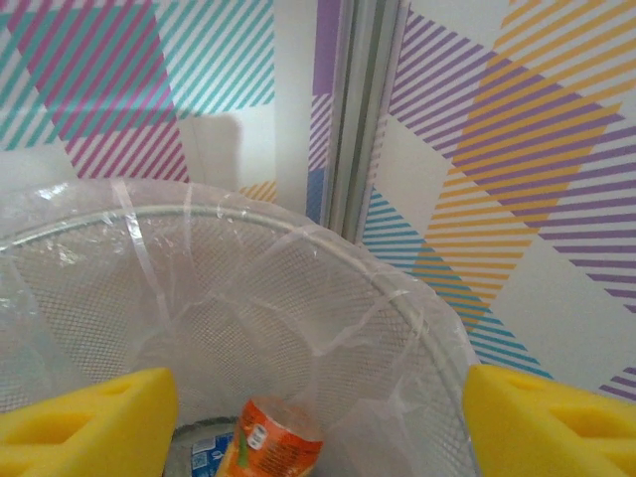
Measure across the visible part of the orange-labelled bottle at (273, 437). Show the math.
Actual size ≈ 6.0 cm
Edge pixels: (234, 437), (321, 437)
Size in pixels = 321 - 234 = 87 px
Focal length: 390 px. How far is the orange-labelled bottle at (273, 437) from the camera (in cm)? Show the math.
Depth = focal length × actual size / size in pixels = 390 × 6.0 / 87 = 26.9 cm
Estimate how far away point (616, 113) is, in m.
0.20
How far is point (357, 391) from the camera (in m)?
0.21
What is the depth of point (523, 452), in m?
0.07
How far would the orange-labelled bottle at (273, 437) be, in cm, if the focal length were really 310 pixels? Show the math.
Depth = focal length × actual size / size in pixels = 310 × 6.0 / 87 = 21.4 cm
